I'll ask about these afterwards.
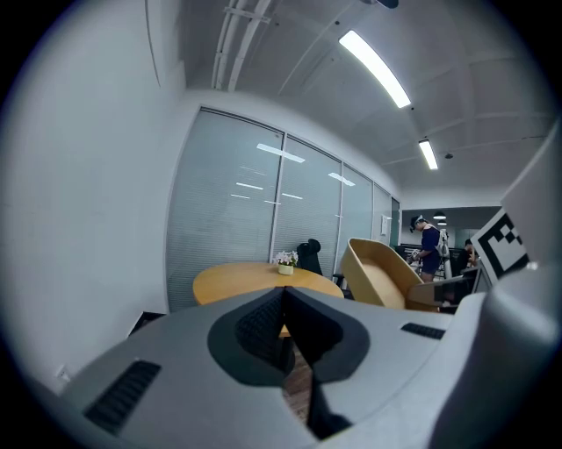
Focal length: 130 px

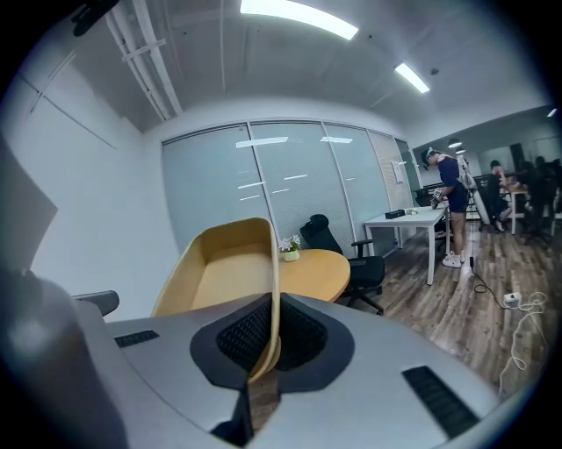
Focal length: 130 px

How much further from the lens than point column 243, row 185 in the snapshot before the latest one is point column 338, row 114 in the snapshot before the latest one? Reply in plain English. Approximately 0.59 meters.
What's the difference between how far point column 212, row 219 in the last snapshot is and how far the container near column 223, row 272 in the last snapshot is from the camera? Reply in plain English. Close to 1.09 meters.
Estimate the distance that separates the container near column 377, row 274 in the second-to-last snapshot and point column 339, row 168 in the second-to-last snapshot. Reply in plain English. Approximately 2.09 meters.
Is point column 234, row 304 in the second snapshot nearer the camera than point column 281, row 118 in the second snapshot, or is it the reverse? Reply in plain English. The nearer one is point column 234, row 304 in the second snapshot.
